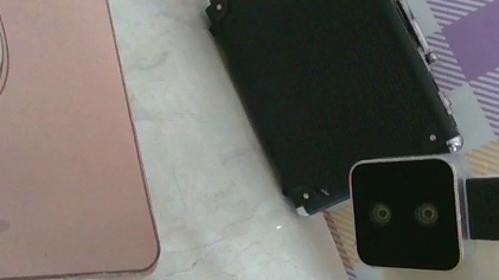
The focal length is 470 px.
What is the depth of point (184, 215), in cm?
38.8
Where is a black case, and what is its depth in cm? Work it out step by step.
Location: (319, 46)
Opposite edges: (243, 103), (410, 23)
Size in the image = √((410 − 243)² + (103 − 23)²) = 185 px
Physical size ≈ 21.6 cm
Depth = focal length × physical size / size in the image = 470 × 21.6 / 185 = 54.9 cm
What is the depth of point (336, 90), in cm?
52.6
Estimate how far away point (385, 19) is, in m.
0.502
